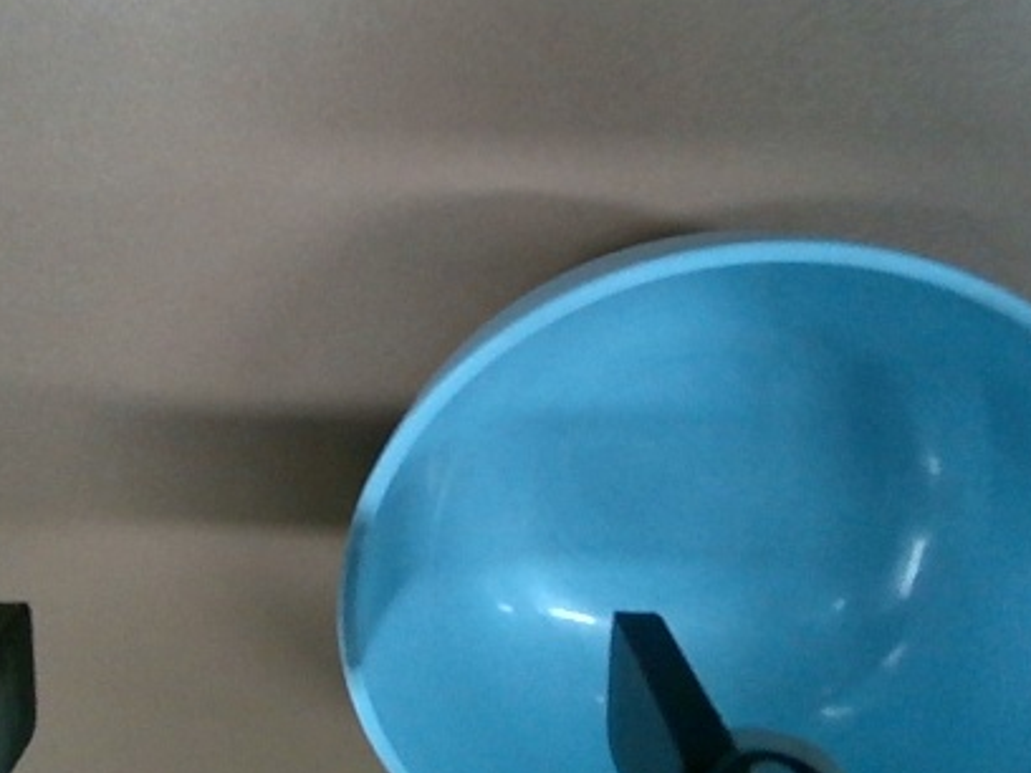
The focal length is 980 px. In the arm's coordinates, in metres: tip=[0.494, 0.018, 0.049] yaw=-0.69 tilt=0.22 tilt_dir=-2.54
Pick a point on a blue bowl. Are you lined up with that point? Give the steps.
Blue bowl: at (890, 503)
Going straight down, the gripper lands at: (329, 628)
Gap right in the image ≈ 0.111 m
Gap up in the image ≈ 0.006 m
Image right, in the arm's axes = (cos(yaw), sin(yaw)) = (cos(-0.69), sin(-0.69)) = (0.771, -0.637)
Image up, in the arm's axes = (-sin(yaw), cos(yaw)) = (0.637, 0.771)
Move = gap right · image right + gap up · image up = 0.111 · (0.771, -0.637) + 0.006 · (0.637, 0.771) = (0.089, -0.066) m
New position = tip + move = (0.494, 0.018) + (0.089, -0.066) = (0.583, -0.048) m
Distance to move = √(0.089² + (-0.066)²) = 0.111 m
Lined up (within 0.02 m)? 0.111 ≥ 0.02, so no
